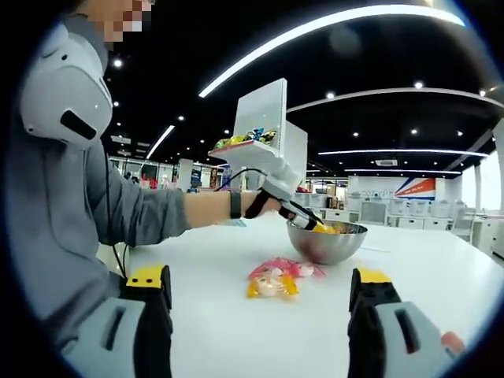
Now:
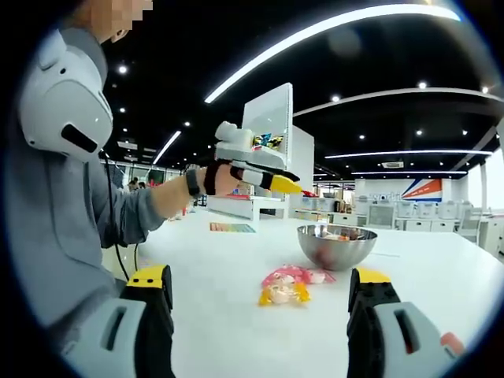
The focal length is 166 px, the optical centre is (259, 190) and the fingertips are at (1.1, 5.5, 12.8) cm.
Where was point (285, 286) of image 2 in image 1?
[272, 278]
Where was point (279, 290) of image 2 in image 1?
[266, 283]
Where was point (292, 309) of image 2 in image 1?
[281, 302]
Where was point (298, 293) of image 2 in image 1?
[285, 285]
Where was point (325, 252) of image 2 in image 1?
[314, 245]
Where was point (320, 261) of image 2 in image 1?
[310, 254]
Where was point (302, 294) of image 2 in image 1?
[288, 287]
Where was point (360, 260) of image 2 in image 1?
[350, 254]
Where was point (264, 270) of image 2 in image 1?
[253, 263]
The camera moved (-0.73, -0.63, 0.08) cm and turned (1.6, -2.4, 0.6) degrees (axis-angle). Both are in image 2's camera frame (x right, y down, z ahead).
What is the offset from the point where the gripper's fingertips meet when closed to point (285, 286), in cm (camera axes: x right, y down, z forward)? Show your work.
In image 1: (272, 278)
Lens distortion: too large to triangulate
Depth by eye: about 23.1 cm
Right of the camera: about 4.2 cm
Down from the camera: about 15.4 cm
From the fingertips = (right, down, depth) - fingertips = (4.2, 15.4, 23.1) - (1.1, 5.5, 12.8) = (3.1, 9.9, 10.3) cm
Between the fingers? no
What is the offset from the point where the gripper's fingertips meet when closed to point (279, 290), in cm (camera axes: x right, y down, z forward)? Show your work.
In image 1: (266, 283)
Lens distortion: too large to triangulate
Depth by eye: about 21.6 cm
Right of the camera: about 3.1 cm
Down from the camera: about 15.2 cm
From the fingertips = (right, down, depth) - fingertips = (3.1, 15.2, 21.6) - (1.1, 5.5, 12.8) = (2.0, 9.7, 8.8) cm
Between the fingers? no
